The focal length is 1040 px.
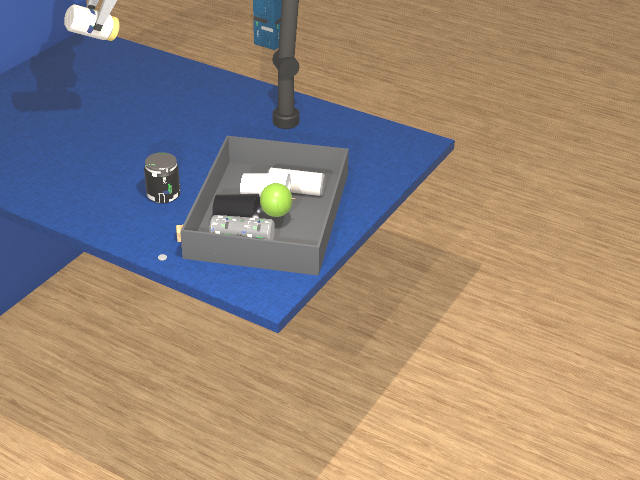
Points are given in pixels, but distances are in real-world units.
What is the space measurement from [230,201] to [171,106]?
592 millimetres

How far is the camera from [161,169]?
2359 millimetres

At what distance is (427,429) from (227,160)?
0.963 meters

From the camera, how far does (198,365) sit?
3084 mm

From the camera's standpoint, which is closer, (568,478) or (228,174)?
(228,174)

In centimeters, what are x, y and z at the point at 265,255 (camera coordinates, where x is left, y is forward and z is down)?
(11.6, 220.3, 3.3)

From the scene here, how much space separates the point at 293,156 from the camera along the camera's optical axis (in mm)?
2516

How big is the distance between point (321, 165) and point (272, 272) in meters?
0.405

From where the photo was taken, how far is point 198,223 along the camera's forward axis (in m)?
2.328

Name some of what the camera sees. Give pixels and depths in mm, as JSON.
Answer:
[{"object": "cup", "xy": [237, 205], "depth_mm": 2290}]

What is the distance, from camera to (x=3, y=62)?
2909 mm

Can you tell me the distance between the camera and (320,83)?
451.0 cm

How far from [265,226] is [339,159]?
0.367m

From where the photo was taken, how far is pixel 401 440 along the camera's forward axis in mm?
2858

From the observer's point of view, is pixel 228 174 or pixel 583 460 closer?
pixel 228 174

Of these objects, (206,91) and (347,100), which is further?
(347,100)

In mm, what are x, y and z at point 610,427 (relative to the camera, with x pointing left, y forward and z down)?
(-815, 2910, 526)

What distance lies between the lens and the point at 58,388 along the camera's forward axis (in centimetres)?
299.7
